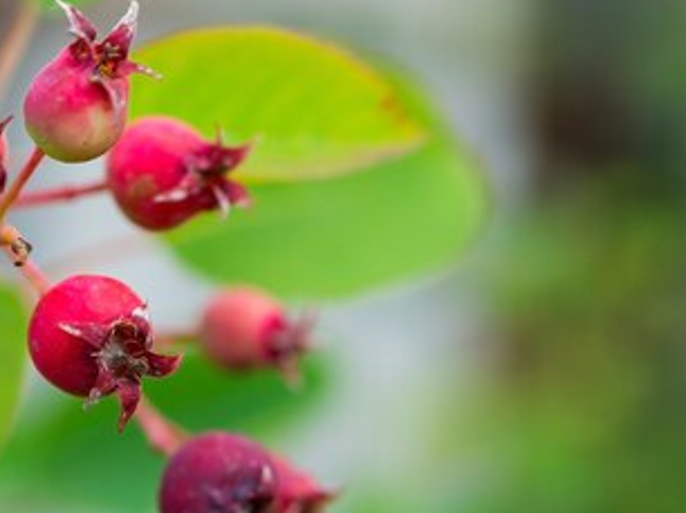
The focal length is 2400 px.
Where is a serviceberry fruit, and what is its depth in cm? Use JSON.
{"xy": [236, 496], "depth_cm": 17.0}
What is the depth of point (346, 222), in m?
0.221
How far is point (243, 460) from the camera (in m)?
0.170
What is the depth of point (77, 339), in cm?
15.6
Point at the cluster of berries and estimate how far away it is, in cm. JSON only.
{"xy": [88, 303], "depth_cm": 15.6}
